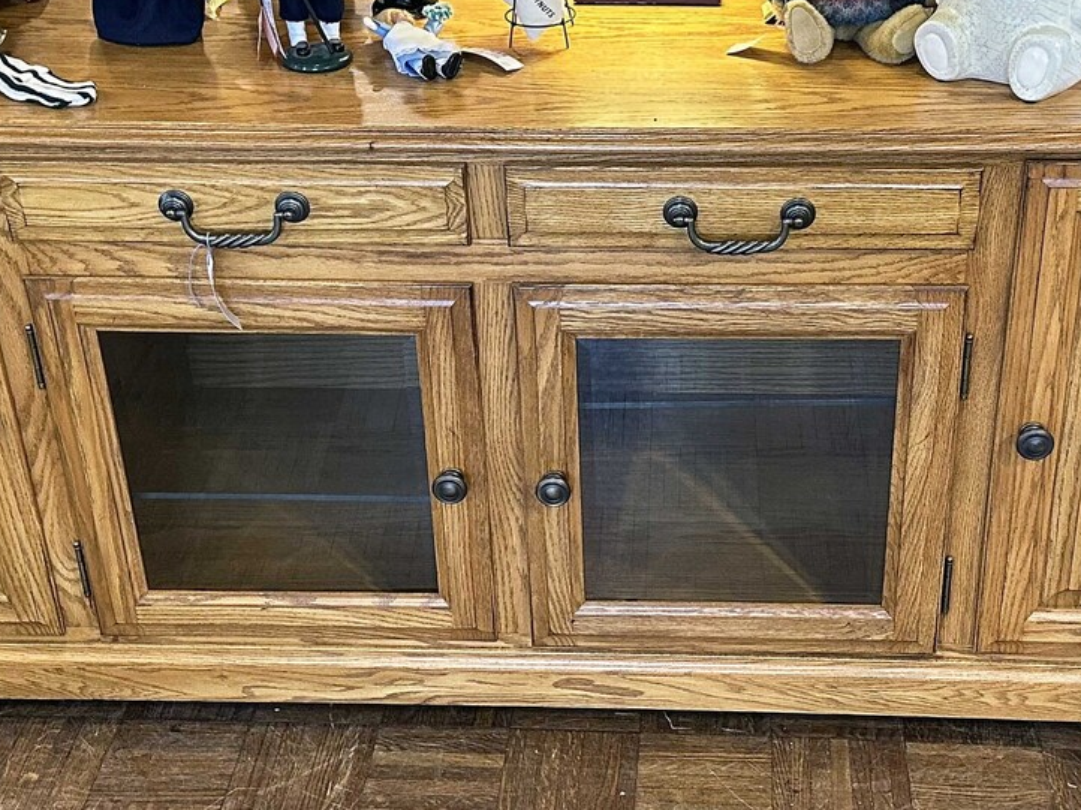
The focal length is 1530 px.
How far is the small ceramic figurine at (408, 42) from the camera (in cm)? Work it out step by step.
Edge pixels: (365, 19), (458, 73)
Real size ≈ 10.3 cm
Apparent size = √((458 − 365)² + (73 − 19)²) = 108 px
Distance = focal length × real size ÷ apparent size = 1530 × 10.3 ÷ 108 = 145.9 cm
